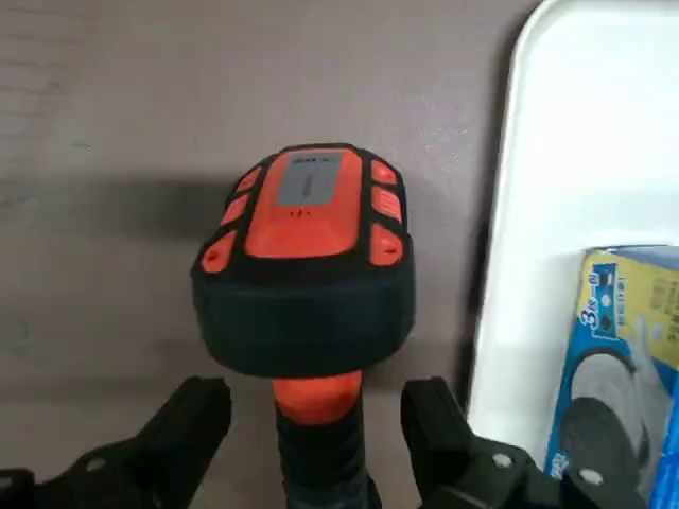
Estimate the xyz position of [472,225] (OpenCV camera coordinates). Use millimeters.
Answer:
(61, -16, 191)

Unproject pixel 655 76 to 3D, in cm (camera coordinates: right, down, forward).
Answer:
(13.5, -7.9, 17.6)

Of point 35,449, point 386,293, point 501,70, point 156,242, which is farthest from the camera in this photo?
point 35,449

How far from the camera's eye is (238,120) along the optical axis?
0.186m

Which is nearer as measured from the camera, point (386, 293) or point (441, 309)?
point (386, 293)

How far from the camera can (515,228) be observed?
190mm

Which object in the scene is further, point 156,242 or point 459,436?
point 156,242

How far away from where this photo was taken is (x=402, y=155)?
0.612 feet

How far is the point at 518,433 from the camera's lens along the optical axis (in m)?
0.208

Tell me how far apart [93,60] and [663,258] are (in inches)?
10.18

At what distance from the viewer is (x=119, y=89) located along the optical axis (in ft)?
0.609

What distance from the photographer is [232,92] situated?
0.184 metres

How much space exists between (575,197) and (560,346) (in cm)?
7.2

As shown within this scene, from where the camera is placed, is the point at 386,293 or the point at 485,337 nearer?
the point at 386,293

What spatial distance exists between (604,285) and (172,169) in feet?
0.662

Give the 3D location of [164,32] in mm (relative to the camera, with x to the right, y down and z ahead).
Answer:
(-79, -101, 180)

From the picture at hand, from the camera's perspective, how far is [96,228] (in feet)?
0.650

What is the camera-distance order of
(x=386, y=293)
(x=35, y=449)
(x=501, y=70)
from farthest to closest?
(x=35, y=449) > (x=501, y=70) > (x=386, y=293)

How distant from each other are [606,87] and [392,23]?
97 mm

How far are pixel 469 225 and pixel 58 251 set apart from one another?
0.656 ft

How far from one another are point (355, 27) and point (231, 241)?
0.395ft

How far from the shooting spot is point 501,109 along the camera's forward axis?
0.595 feet

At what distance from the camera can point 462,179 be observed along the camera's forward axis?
18.7cm
